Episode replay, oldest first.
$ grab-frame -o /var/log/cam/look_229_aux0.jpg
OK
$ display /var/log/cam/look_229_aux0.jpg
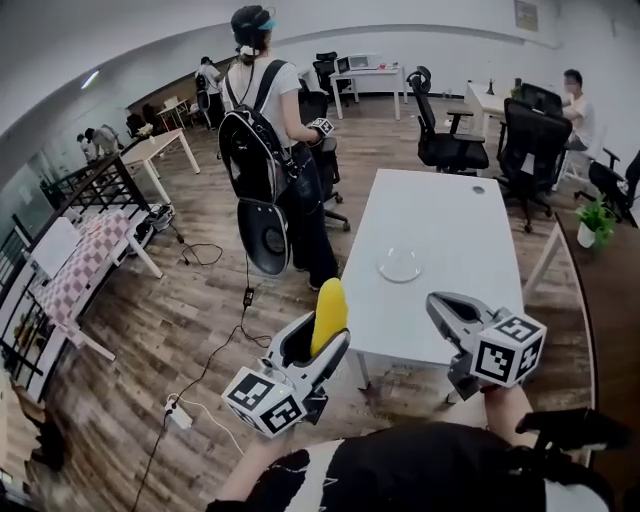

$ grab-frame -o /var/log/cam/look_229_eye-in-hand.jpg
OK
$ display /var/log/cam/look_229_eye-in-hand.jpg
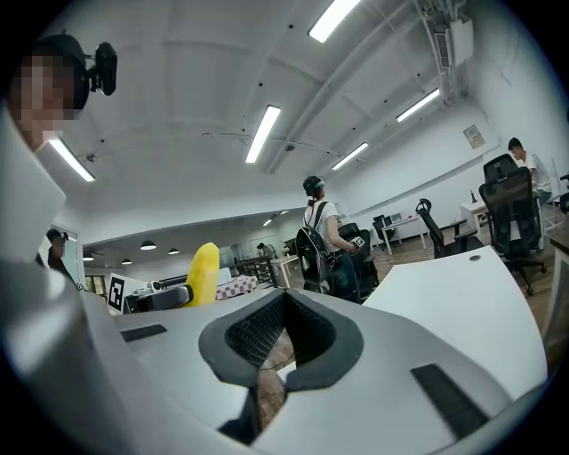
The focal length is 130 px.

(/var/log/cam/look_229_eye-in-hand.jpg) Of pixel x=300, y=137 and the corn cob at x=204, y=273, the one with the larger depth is pixel x=300, y=137.
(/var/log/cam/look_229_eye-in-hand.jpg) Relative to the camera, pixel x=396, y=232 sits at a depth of eleven feet.
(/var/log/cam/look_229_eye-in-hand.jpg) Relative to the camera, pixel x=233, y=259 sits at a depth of seventeen feet.
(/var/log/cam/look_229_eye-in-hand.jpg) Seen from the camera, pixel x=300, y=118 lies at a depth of eight feet.
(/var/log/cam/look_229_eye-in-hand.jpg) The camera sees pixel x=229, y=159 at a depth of eleven feet.
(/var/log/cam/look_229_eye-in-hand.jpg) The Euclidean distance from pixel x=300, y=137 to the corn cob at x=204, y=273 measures eleven feet.
